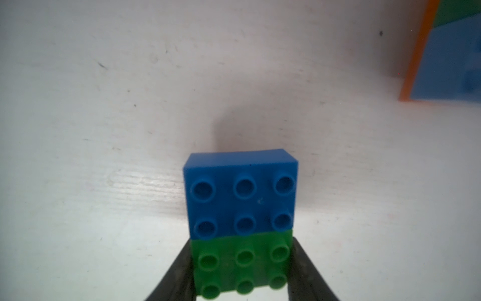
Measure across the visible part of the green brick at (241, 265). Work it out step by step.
Physical size ~ 4.2 cm
Edges: (194, 270), (289, 260)
Size in pixels = sqrt((289 - 194)**2 + (270 - 260)**2) = 96 px
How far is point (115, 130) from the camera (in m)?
0.079
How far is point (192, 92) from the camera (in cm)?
8.0
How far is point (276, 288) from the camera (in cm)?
7.5
